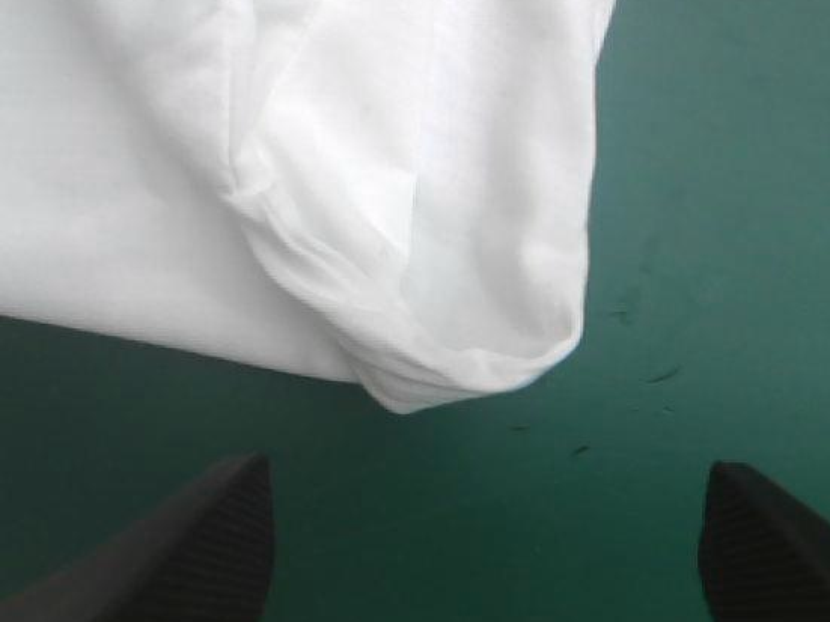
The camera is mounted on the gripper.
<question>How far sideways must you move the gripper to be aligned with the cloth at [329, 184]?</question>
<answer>left: 3.6 cm</answer>
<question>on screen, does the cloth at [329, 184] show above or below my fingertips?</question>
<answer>above</answer>
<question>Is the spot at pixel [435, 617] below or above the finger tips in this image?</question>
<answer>below</answer>
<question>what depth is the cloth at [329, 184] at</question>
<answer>17.0 cm</answer>
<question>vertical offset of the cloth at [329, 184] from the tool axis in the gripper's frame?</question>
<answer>up: 4.1 cm</answer>
